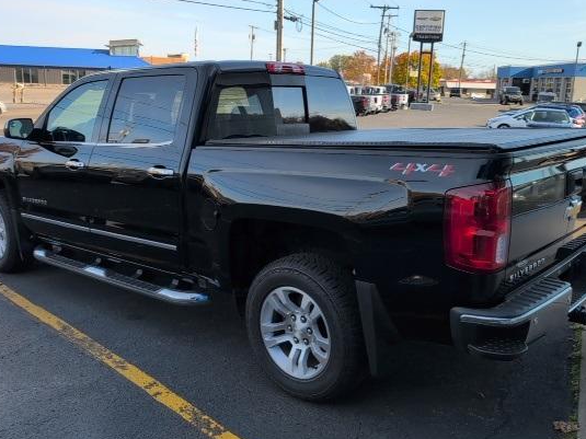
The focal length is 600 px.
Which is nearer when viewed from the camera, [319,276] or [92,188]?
[319,276]

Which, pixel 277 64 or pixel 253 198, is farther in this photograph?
pixel 277 64

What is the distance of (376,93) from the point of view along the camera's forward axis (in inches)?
1803

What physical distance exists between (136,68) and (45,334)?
2.08m

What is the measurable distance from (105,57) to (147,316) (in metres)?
61.6

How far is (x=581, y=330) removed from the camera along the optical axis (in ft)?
14.4

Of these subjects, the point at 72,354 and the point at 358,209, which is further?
the point at 72,354

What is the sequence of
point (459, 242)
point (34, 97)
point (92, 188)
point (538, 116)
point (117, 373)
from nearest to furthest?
point (459, 242), point (117, 373), point (92, 188), point (538, 116), point (34, 97)

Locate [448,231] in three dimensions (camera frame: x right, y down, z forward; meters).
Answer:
(0.71, 0.05, 2.73)

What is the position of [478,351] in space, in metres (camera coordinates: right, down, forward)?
(0.85, 0.61, 2.76)

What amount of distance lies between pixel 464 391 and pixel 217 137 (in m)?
2.24

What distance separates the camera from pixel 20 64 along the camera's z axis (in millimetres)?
58195

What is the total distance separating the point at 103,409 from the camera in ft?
11.2

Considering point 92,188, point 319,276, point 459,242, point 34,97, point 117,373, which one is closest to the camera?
point 459,242

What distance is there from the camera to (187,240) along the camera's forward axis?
3.96m

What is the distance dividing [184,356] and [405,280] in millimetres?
1874

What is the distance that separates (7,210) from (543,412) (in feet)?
15.7

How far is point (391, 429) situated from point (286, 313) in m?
0.85

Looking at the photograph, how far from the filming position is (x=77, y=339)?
14.4ft

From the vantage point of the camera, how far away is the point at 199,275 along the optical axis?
13.2 feet

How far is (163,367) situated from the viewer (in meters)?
3.95

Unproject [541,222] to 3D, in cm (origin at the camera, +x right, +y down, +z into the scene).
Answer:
(129, 2, 310)

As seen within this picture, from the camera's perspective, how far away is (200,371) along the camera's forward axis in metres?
3.88
